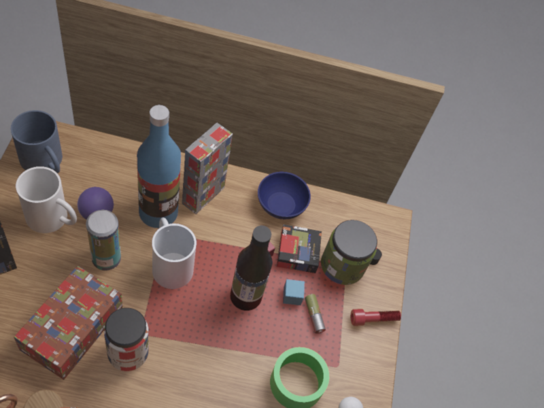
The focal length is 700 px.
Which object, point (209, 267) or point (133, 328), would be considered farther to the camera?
point (209, 267)

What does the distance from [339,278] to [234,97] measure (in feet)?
1.785

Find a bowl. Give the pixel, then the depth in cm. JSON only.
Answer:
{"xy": [283, 195], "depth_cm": 141.9}

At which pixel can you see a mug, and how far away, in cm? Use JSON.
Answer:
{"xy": [173, 249], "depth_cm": 129.9}

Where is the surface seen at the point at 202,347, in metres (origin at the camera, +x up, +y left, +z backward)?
(-0.253, 0.122, -1.225)

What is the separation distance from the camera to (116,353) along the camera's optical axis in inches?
43.88

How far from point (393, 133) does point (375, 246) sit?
43.8 cm

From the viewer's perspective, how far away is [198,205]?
53.02 inches

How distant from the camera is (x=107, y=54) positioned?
62.63 inches

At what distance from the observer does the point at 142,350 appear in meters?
1.133

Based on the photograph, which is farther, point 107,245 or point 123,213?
point 123,213

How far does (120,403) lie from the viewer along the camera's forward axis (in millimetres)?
1153

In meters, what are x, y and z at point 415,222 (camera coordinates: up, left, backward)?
(-0.061, -0.490, -2.367)

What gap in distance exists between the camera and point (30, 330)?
1136mm

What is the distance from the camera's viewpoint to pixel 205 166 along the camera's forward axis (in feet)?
4.106

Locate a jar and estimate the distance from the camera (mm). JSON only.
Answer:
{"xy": [126, 339], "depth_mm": 1090}

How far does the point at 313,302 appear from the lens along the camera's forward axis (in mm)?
1279

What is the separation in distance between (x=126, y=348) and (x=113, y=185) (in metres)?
0.395

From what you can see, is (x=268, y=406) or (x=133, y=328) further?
(x=268, y=406)

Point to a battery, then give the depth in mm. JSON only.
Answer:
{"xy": [315, 313], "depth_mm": 1268}

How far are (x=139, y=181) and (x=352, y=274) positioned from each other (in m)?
0.425
